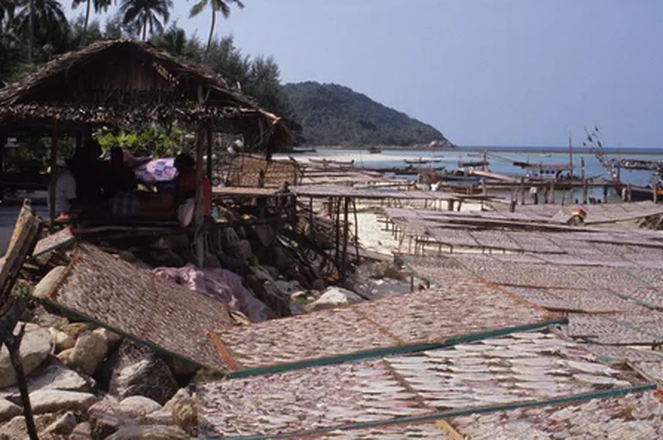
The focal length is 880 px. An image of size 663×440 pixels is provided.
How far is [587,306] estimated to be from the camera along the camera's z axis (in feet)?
27.0

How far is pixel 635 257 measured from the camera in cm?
1118

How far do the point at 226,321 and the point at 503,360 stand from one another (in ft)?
10.6

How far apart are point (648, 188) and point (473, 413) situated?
40.2m

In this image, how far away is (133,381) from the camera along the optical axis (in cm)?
664

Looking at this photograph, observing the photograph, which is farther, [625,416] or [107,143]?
[107,143]

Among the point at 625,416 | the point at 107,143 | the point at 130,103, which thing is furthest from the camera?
the point at 107,143

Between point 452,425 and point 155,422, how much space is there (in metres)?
2.84

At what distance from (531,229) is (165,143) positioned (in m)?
8.48

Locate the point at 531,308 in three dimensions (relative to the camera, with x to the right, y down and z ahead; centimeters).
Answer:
(111, 49, 486)

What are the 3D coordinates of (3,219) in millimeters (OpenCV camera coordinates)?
(-5756, -12, 15476)

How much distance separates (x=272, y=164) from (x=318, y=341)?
10.6 m

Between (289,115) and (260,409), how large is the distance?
64.9 meters

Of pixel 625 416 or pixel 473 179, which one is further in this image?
pixel 473 179

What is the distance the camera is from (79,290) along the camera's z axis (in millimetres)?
5572

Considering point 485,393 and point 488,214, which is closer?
point 485,393

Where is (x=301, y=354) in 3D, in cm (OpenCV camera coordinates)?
(-16, 70, 457)

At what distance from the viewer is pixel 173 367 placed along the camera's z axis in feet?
22.8

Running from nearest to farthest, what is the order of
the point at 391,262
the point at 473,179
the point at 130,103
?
1. the point at 130,103
2. the point at 391,262
3. the point at 473,179

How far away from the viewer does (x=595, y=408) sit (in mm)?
3565

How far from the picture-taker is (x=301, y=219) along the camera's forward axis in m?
16.1

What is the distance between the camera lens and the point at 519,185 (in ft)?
111

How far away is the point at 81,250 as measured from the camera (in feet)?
21.5
